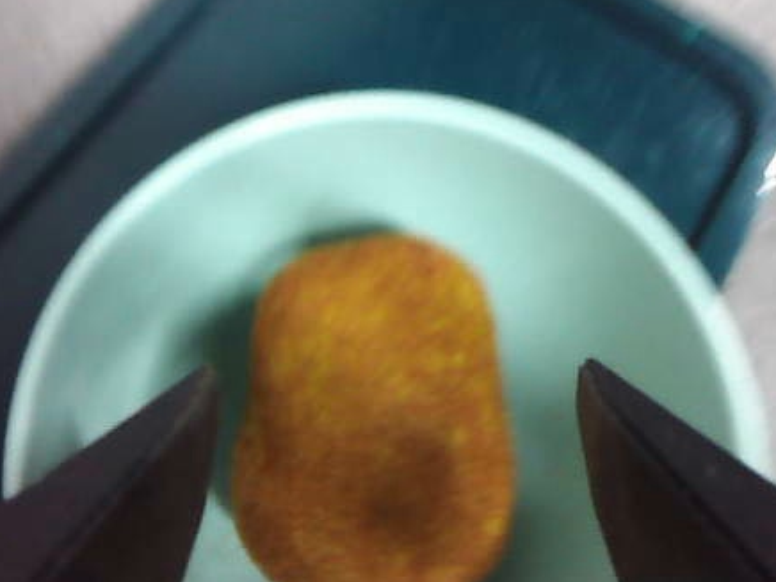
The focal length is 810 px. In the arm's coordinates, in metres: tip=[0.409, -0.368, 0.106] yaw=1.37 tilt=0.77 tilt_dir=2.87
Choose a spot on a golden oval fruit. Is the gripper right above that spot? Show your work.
Golden oval fruit: at (374, 442)
Going straight down, the gripper lands at: (398, 412)
Offset right in the image ≈ -0.005 m
Offset up in the image ≈ -0.005 m
Image right, in the arm's axes = (cos(yaw), sin(yaw)) = (cos(1.37), sin(1.37)) = (0.199, 0.980)
Image up, in the arm's axes = (-sin(yaw), cos(yaw)) = (-0.980, 0.199)
Move = offset right × image right + offset up × image up = -0.005 × (0.199, 0.980) + (-0.005) × (-0.980, 0.199) = (0.004, -0.006) m
Target = tip + move = (0.409, -0.368) + (0.004, -0.006) = (0.413, -0.374) m
Distance to move = √(0.004² + (-0.006)²) = 0.007 m
Lined up (within 0.02 m)? 0.007 < 0.02, so yes
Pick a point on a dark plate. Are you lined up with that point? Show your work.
Dark plate: at (495, 15)
Going straight down, the gripper lands at: (398, 412)
Offset right in the image ≈ 0.031 m
Offset up in the image ≈ 0.118 m
Image right, in the arm's axes = (cos(yaw), sin(yaw)) = (cos(1.37), sin(1.37)) = (0.199, 0.980)
Image up, in the arm's axes = (-sin(yaw), cos(yaw)) = (-0.980, 0.199)
Move = offset right × image right + offset up × image up = 0.031 × (0.199, 0.980) + 0.118 × (-0.980, 0.199) = (-0.109, 0.054) m
Target = tip + move = (0.409, -0.368) + (-0.109, 0.054) = (0.300, -0.314) m
Distance to move = √((-0.109)² + 0.054²) = 0.122 m
Lined up (within 0.02 m)? 0.122 ≥ 0.02, so no
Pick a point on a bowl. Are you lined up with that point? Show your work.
Bowl: at (638, 282)
Going straight down, the gripper lands at: (398, 412)
Offset right in the image ≈ 0.045 m
Offset up in the image ≈ 0.023 m
Image right, in the arm's axes = (cos(yaw), sin(yaw)) = (cos(1.37), sin(1.37)) = (0.199, 0.980)
Image up, in the arm's axes = (-sin(yaw), cos(yaw)) = (-0.980, 0.199)
Move = offset right × image right + offset up × image up = 0.045 × (0.199, 0.980) + 0.023 × (-0.980, 0.199) = (-0.014, 0.049) m
Target = tip + move = (0.409, -0.368) + (-0.014, 0.049) = (0.395, -0.319) m
Distance to move = √((-0.014)² + 0.049²) = 0.051 m
Lined up (within 0.02 m)? 0.051 ≥ 0.02, so no
